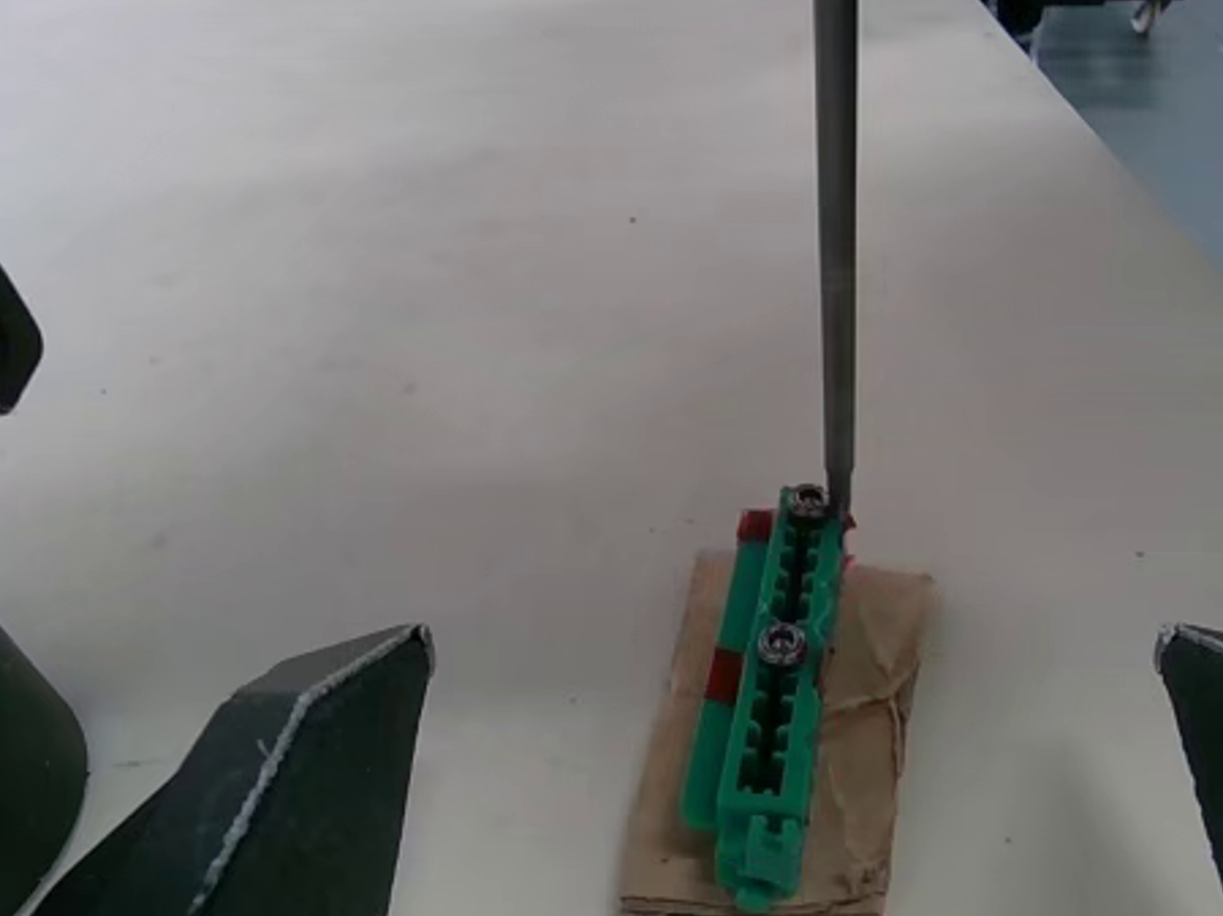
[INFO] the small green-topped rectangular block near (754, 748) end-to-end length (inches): 1.9
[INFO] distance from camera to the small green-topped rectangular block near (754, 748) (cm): 11.0
